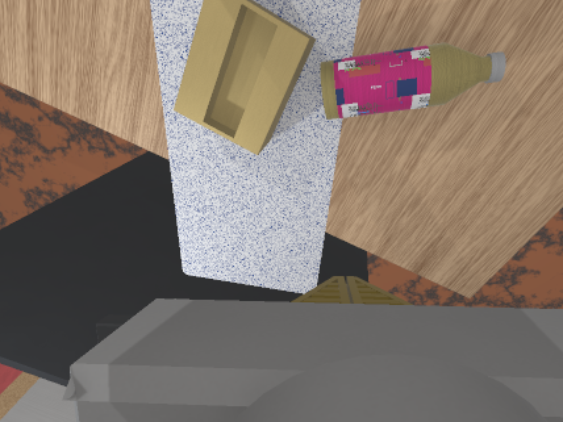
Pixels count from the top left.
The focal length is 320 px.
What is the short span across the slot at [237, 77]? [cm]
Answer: 4.1 cm.
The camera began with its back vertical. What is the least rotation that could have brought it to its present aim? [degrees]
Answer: 60°.
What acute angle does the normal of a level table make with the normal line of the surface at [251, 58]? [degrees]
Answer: 0°.
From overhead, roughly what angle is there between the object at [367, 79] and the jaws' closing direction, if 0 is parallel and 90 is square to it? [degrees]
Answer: 9°.
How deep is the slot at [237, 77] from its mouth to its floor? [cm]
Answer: 2.4 cm.
